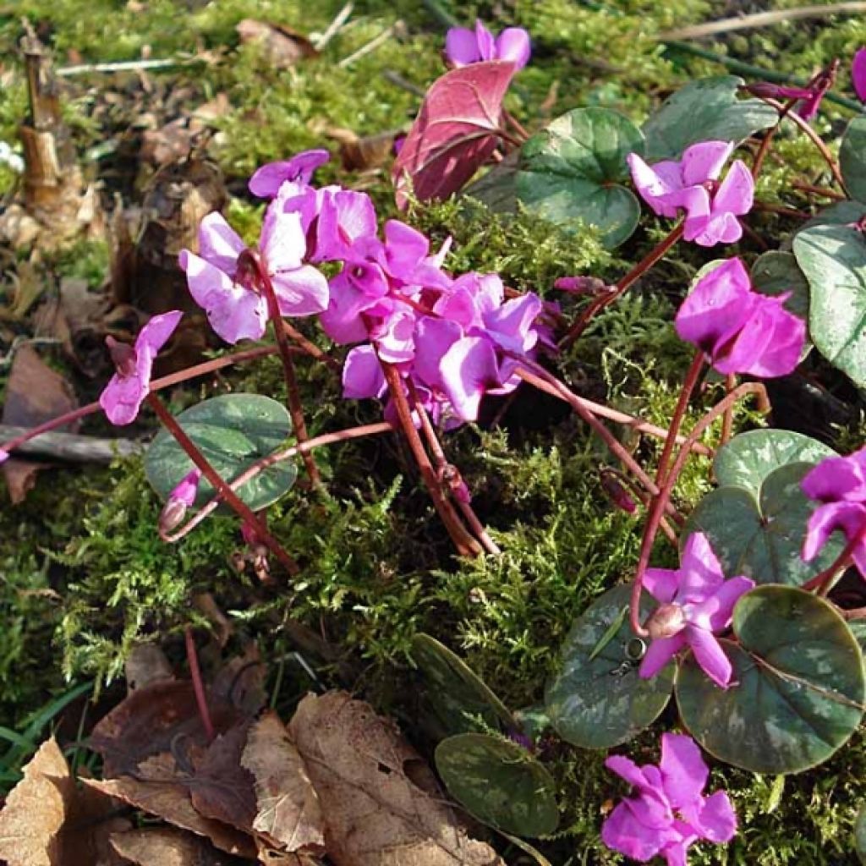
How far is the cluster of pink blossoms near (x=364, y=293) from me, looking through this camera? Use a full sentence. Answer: The cluster of pink blossoms near (x=364, y=293) sits 0.328 metres from the camera.
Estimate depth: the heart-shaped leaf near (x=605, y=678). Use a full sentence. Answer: In camera coordinates, the heart-shaped leaf near (x=605, y=678) has a depth of 0.342 metres.
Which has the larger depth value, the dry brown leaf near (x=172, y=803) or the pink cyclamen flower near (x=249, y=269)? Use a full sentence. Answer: Given the dry brown leaf near (x=172, y=803) and the pink cyclamen flower near (x=249, y=269), the farther one from the lens is the dry brown leaf.
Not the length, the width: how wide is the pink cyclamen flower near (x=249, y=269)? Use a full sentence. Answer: Measured across, the pink cyclamen flower near (x=249, y=269) comes to 0.023 metres.
